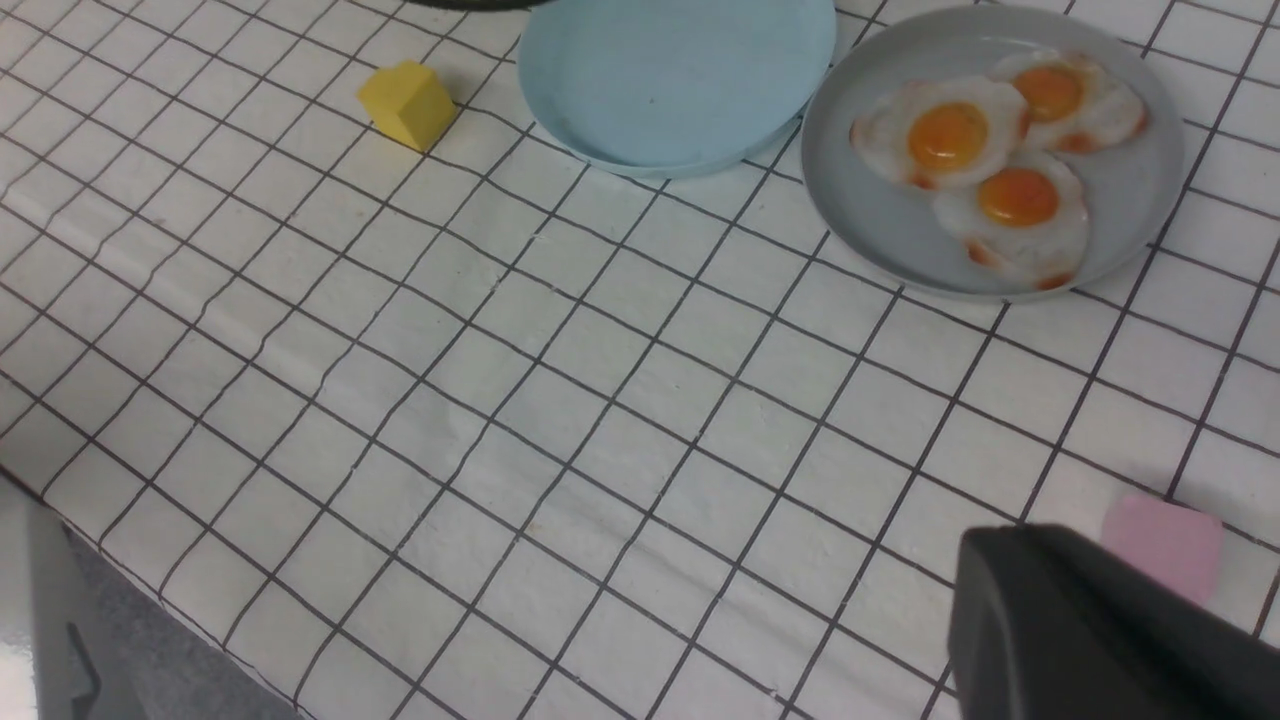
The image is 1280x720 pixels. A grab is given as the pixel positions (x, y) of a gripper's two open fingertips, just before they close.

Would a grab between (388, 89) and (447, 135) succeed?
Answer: Yes

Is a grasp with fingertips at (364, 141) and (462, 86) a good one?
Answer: Yes

